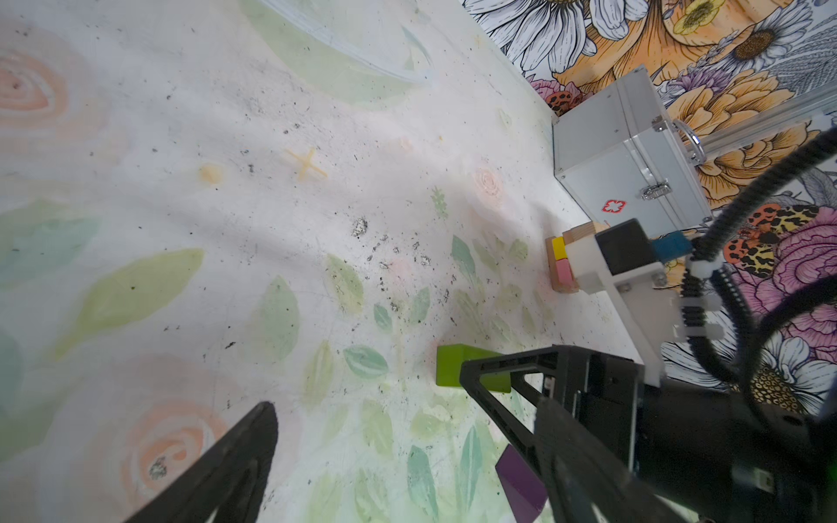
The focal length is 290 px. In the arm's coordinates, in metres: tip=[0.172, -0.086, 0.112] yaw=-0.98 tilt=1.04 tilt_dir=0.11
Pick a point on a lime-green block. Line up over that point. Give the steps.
Lime-green block: at (452, 369)
Where the gripper would land: (292, 407)
Offset right in the picture ≈ 0.118 m
Offset up in the picture ≈ 0.020 m
Picture right, in the arm's axes = (cos(yaw), sin(yaw)) = (cos(-0.98), sin(-0.98)) = (0.557, -0.830)
Picture up, in the arm's axes = (-sin(yaw), cos(yaw)) = (0.830, 0.557)
Move = offset right × picture right + offset up × picture up = 0.118 × (0.557, -0.830) + 0.020 × (0.830, 0.557) = (0.082, -0.087) m
Goal = tip + move = (0.172, -0.086) + (0.082, -0.087) = (0.254, -0.173) m
Length of the move = √(0.082² + (-0.087)²) = 0.120 m
Lined up to begin with (within 0.02 m)? 0.120 ≥ 0.02, so no
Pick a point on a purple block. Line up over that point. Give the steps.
Purple block: at (522, 483)
Where the gripper would land: (292, 407)
Offset right in the picture ≈ 0.193 m
Offset up in the picture ≈ -0.062 m
Picture right, in the arm's axes = (cos(yaw), sin(yaw)) = (cos(-0.98), sin(-0.98)) = (0.557, -0.830)
Picture up, in the arm's axes = (-sin(yaw), cos(yaw)) = (0.830, 0.557)
Move = offset right × picture right + offset up × picture up = 0.193 × (0.557, -0.830) + (-0.062) × (0.830, 0.557) = (0.056, -0.195) m
Goal = tip + move = (0.172, -0.086) + (0.056, -0.195) = (0.228, -0.281) m
Length of the move = √(0.056² + (-0.195)²) = 0.203 m
Lined up to begin with (within 0.02 m)? 0.203 ≥ 0.02, so no
